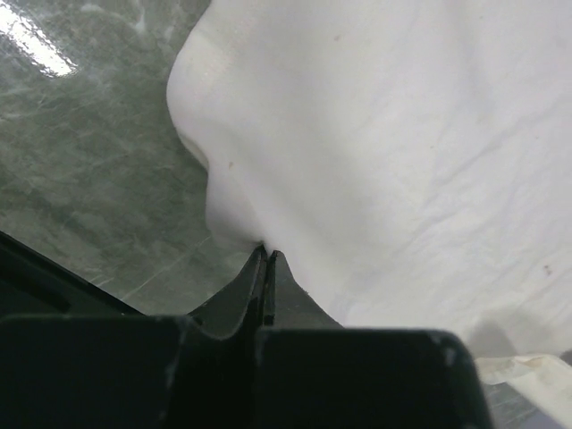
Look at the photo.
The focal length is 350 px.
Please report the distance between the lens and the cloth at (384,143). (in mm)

Roughly 224 mm.

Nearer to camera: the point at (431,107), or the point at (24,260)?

The point at (24,260).

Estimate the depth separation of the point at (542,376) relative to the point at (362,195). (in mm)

Roughly 89 mm.

